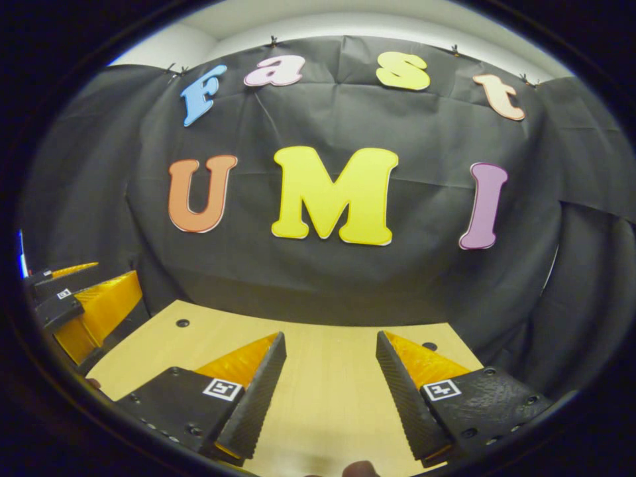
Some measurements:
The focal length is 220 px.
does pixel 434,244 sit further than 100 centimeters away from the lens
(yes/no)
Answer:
No.
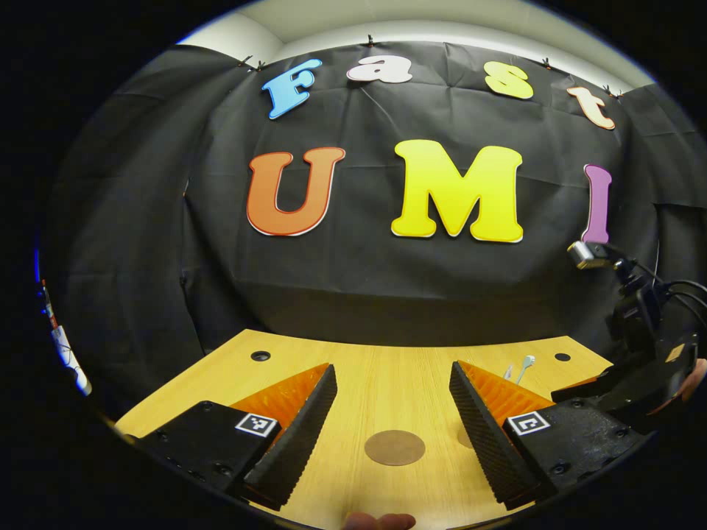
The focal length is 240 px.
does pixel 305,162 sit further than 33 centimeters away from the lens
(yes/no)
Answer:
Yes.
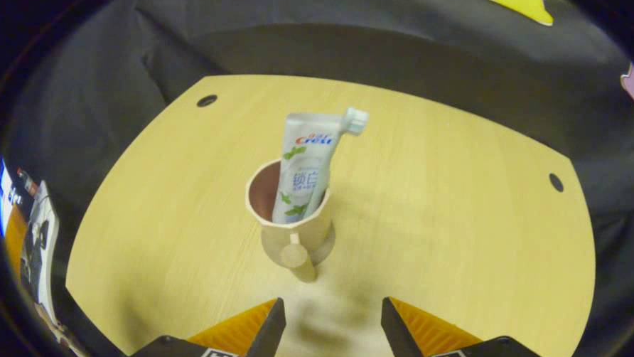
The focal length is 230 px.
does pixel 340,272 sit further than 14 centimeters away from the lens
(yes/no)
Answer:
Yes.
